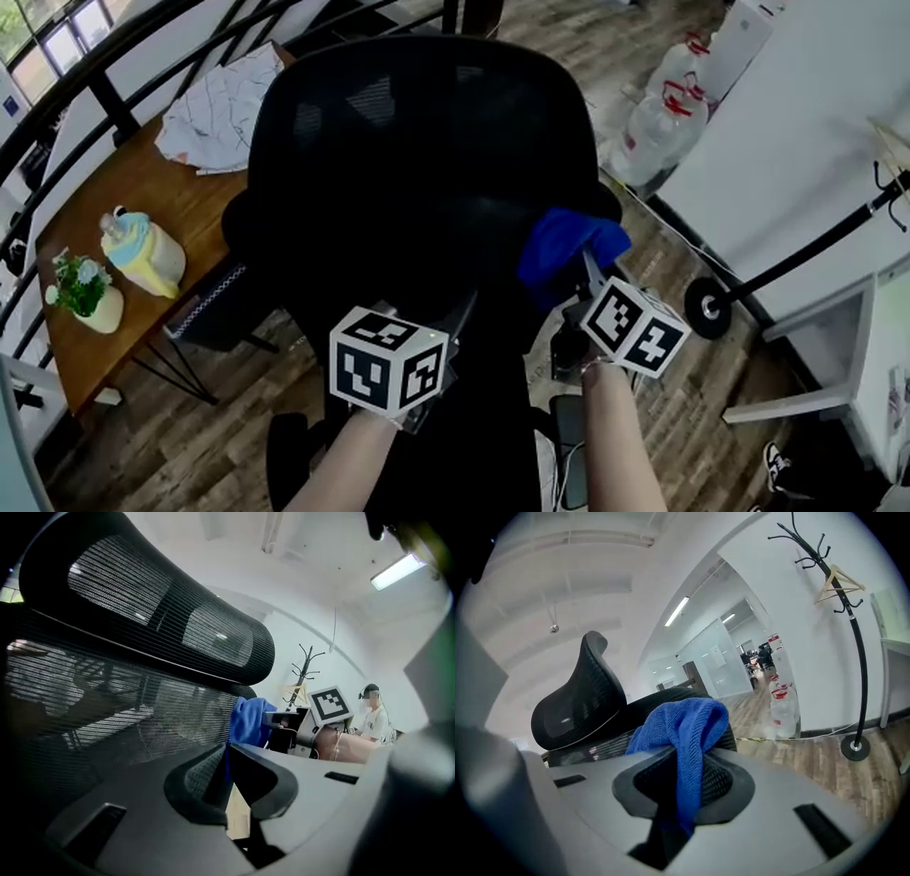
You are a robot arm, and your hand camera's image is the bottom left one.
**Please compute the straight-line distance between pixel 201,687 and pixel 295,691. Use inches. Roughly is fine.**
46

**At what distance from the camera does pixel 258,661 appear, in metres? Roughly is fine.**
0.20

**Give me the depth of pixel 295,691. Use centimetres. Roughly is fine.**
104

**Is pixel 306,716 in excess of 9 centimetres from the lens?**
yes

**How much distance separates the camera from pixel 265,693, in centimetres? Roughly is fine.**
133

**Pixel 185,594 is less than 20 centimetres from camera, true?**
yes

